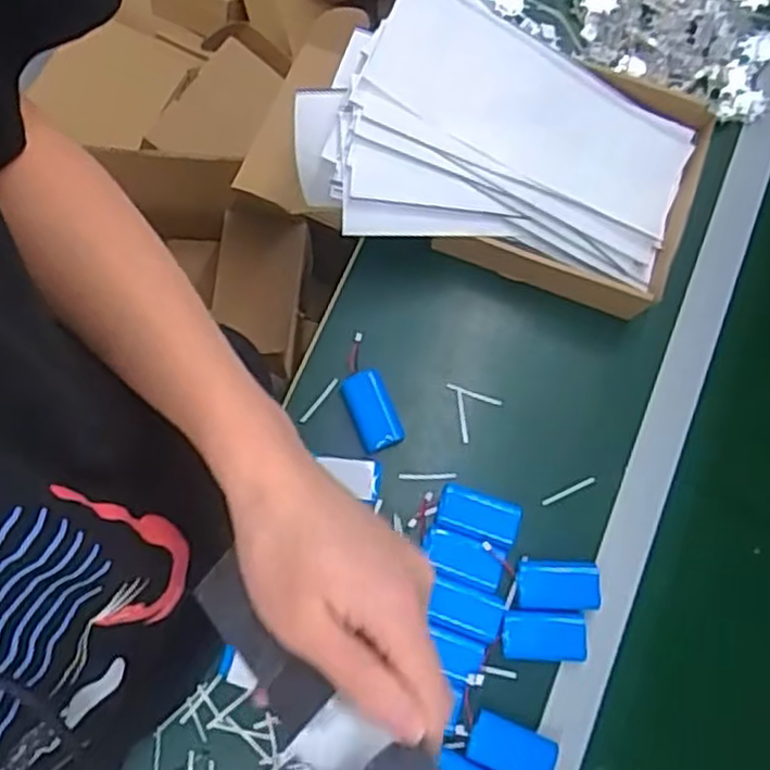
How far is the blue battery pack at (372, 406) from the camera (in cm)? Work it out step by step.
Endpoints: (356, 371), (387, 448)
Physical size ≈ 7.4 cm
Size in pixels = sqrt((387 - 356)^2 + (448 - 371)^2) = 83 px
Focal length ≈ 790 px
Distance = focal length * physical size / size in pixels = 790 * 7.4 / 83 = 70.4 cm
